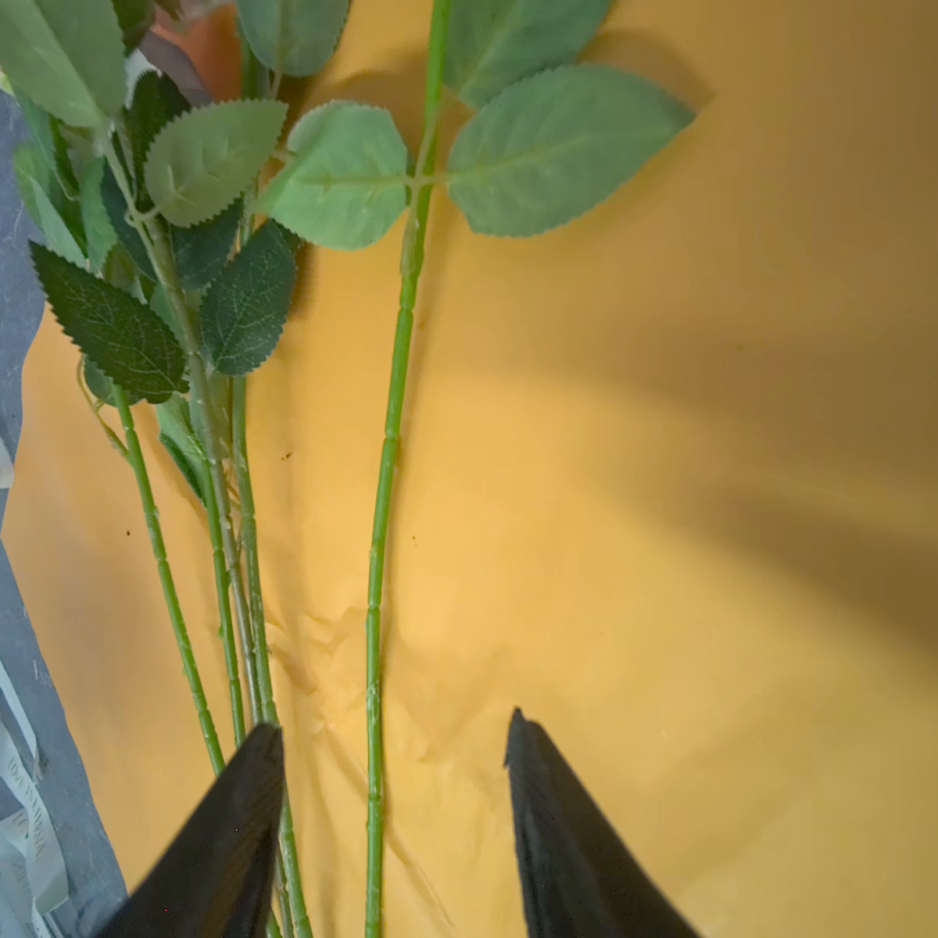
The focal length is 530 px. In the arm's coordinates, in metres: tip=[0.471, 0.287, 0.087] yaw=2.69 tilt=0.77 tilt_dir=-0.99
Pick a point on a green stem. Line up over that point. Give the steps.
Green stem: at (415, 229)
Spot straight below the gripper: (542, 625)
Error right in the image: about -0.039 m
Error up in the image: about 0.106 m
Image right, in the arm's axes = (cos(yaw), sin(yaw)) = (cos(2.69), sin(2.69)) = (-0.900, 0.436)
Image up, in the arm's axes = (-sin(yaw), cos(yaw)) = (-0.436, -0.900)
Move = error right * image right + error up * image up = -0.039 * (-0.900, 0.436) + 0.106 * (-0.436, -0.900) = (-0.011, -0.112) m
New position = tip + move = (0.471, 0.287) + (-0.011, -0.112) = (0.460, 0.175) m
Distance to move = sqrt((-0.011)^2 + (-0.112)^2) = 0.113 m
Lined up already (within 0.02 m)? 0.113 >= 0.02, so no
